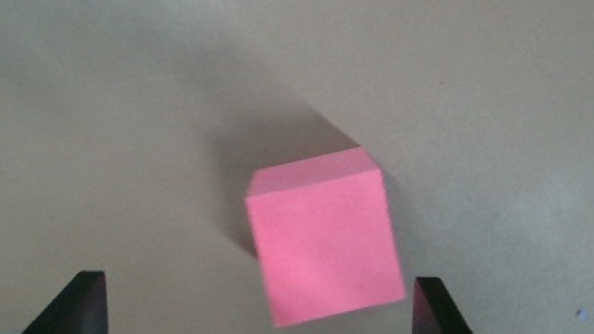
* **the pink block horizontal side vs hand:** right
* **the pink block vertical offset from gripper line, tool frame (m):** up: 0.012
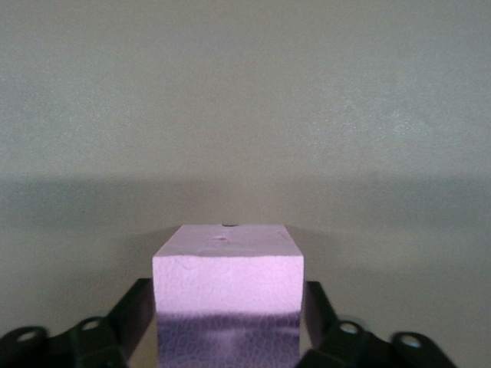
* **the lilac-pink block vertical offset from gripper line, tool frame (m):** up: 0.031
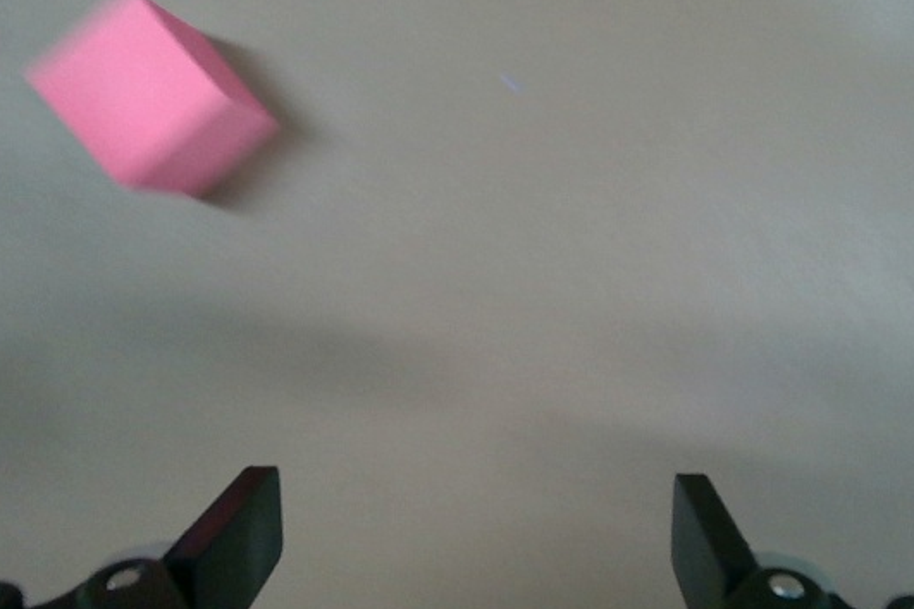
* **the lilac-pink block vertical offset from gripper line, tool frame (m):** up: 0.125
